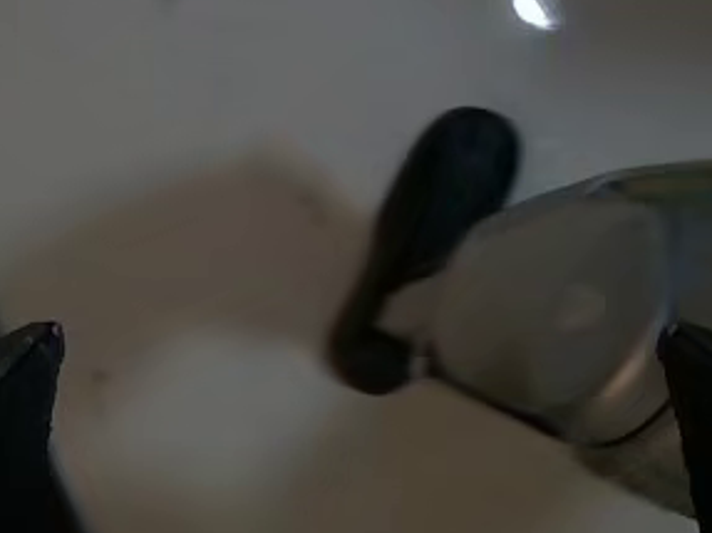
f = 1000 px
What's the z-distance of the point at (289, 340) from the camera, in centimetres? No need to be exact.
64cm.

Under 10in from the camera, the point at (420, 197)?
No

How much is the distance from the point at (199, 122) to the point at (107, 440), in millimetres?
Estimated: 212mm.

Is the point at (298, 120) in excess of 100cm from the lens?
No

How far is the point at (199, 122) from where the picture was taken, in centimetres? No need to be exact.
That's 60cm.

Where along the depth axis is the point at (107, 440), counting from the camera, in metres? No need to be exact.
About 0.63m from the camera.

